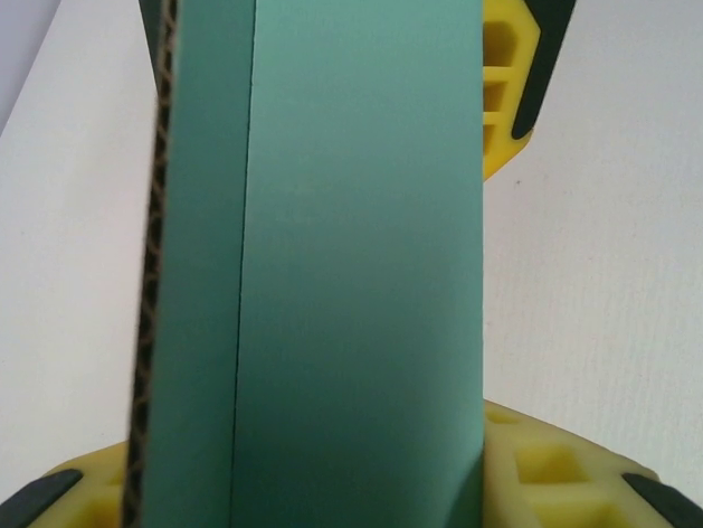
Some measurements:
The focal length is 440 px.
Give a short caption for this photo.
Cardboard item held by a gripper
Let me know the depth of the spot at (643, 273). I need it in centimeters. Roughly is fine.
20 cm
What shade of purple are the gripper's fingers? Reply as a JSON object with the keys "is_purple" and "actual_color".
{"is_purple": false, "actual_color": "yellow with black parts"}
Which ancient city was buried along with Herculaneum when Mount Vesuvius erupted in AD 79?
Pompeii was buried in the eruption of Mount Vesuvius in AD 79.
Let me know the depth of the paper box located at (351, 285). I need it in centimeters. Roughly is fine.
7 cm
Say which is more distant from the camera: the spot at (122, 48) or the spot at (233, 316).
the spot at (122, 48)
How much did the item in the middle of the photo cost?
I can't tell its price from the photo.
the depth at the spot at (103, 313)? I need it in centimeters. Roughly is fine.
33 cm
